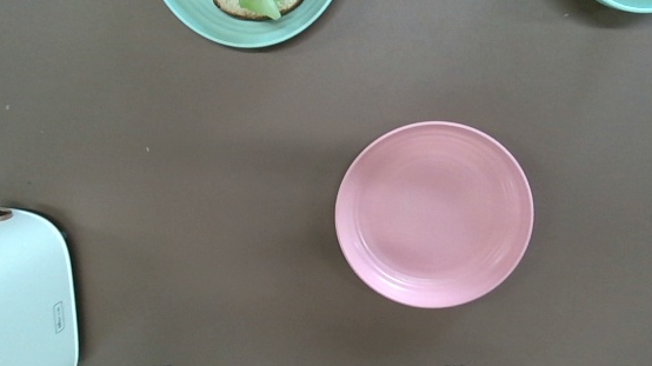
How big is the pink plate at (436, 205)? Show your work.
Real size ~ 19.6 cm
Opposite edges: (336, 214), (532, 214)
Apparent size = 532 - 336 = 196 px
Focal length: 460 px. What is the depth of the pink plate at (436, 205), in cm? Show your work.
Distance = focal length * real size / apparent size = 460 * 19.6 / 196 = 46.0 cm
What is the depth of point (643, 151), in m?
0.443
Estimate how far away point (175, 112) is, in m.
0.489
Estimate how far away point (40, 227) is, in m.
0.513
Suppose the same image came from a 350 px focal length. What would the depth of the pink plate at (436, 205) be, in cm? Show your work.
Distance = focal length * real size / apparent size = 350 * 19.6 / 196 = 35.0 cm
